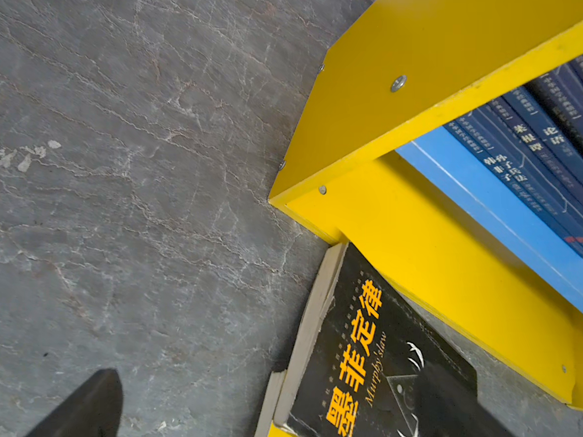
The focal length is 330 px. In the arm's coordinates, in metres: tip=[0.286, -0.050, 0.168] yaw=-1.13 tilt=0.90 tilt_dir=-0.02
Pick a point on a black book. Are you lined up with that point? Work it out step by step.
Black book: at (360, 370)
Going straight down, the gripper lands at: (143, 349)
Error right in the image ≈ 0.163 m
Error up in the image ≈ -0.020 m
Image right, in the arm's axes = (cos(yaw), sin(yaw)) = (cos(-1.13), sin(-1.13)) = (0.427, -0.904)
Image up, in the arm's axes = (-sin(yaw), cos(yaw)) = (0.904, 0.427)
Move = error right * image right + error up * image up = 0.163 * (0.427, -0.904) + (-0.020) * (0.904, 0.427) = (0.052, -0.156) m
Target = tip + move = (0.286, -0.050) + (0.052, -0.156) = (0.338, -0.206) m
Length of the move = sqrt(0.052^2 + (-0.156)^2) = 0.164 m
Lined up (within 0.02 m)? 0.164 >= 0.02, so no
